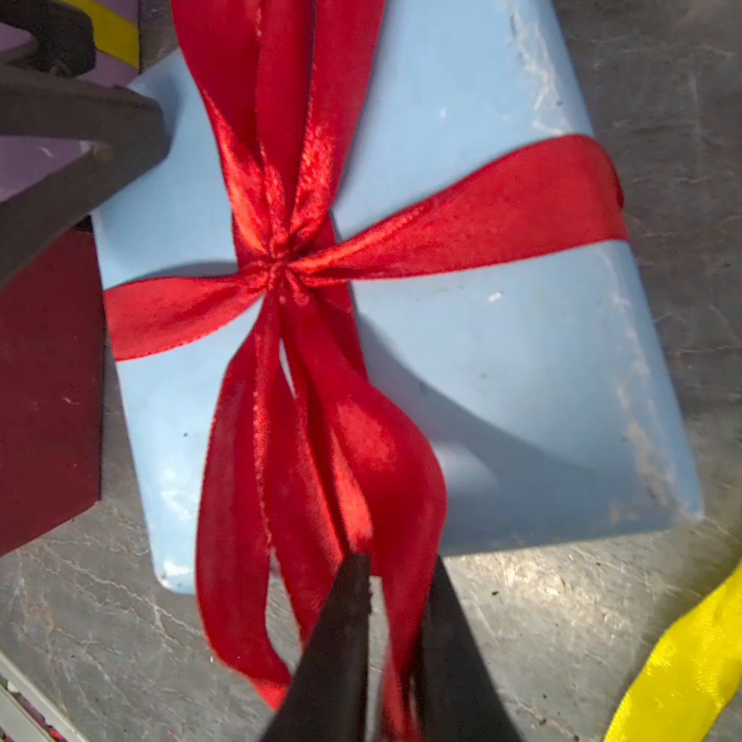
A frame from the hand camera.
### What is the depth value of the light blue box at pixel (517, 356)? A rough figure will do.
approx. 9 centimetres

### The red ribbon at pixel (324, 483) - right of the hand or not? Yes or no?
no

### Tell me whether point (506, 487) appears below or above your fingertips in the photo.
above

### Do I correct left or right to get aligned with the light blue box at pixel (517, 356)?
right

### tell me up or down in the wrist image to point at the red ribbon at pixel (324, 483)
up

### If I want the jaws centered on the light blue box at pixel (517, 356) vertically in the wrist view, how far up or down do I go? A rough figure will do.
up: 4 centimetres

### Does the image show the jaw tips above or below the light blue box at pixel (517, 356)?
below

